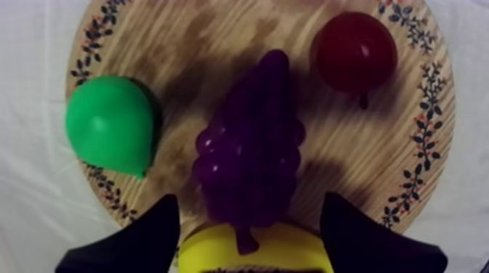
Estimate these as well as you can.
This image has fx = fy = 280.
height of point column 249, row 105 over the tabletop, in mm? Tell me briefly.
Measured up from the tabletop, point column 249, row 105 is at 42 millimetres.
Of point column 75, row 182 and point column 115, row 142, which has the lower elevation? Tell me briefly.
Of point column 75, row 182 and point column 115, row 142, point column 75, row 182 is lower.
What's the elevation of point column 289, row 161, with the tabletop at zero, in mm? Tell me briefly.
Point column 289, row 161 is 46 millimetres above the tabletop.
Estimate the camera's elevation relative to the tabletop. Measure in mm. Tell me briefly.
The camera is 200 millimetres above the tabletop.
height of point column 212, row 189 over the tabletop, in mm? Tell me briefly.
Relative to the tabletop, the height of point column 212, row 189 is 51 millimetres.
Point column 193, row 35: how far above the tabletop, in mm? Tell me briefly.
Measured up from the tabletop, point column 193, row 35 is at 0 millimetres.
